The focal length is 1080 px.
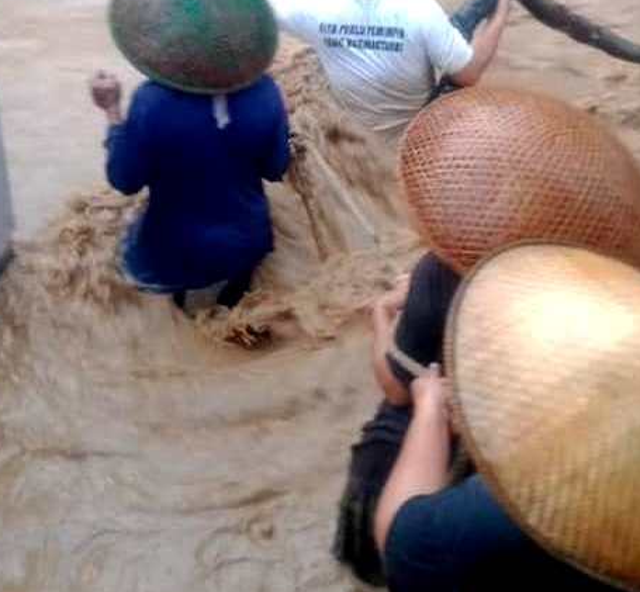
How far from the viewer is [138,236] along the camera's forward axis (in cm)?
387

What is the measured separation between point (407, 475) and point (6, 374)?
6.48 ft

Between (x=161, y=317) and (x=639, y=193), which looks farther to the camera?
(x=161, y=317)

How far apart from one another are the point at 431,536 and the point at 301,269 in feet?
8.76

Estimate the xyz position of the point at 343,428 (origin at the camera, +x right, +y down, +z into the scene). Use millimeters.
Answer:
(74, 413, 3365)

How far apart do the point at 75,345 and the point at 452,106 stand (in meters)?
1.94

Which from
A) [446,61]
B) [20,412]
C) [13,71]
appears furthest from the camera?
[13,71]

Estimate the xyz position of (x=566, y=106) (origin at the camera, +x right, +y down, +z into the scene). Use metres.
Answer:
(0.51, -0.39, 2.26)

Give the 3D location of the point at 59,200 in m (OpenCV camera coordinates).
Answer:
(-1.08, -0.40, 4.44)

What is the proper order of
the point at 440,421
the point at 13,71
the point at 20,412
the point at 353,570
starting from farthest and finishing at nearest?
the point at 13,71 → the point at 20,412 → the point at 353,570 → the point at 440,421

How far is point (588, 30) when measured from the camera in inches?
215

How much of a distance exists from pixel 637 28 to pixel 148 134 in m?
4.35

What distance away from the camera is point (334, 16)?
4022 mm

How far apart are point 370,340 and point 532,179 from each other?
5.61 ft

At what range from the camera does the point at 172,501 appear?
3100 mm

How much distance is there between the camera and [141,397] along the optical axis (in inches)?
138

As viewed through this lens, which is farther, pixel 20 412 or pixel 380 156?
pixel 380 156

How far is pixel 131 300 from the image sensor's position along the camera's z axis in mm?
3862

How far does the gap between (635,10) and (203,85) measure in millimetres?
4607

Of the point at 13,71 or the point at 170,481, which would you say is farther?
the point at 13,71

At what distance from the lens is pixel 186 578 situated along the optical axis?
9.40ft

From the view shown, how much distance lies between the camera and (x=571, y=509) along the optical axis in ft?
4.51

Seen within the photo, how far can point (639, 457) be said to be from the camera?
137 cm
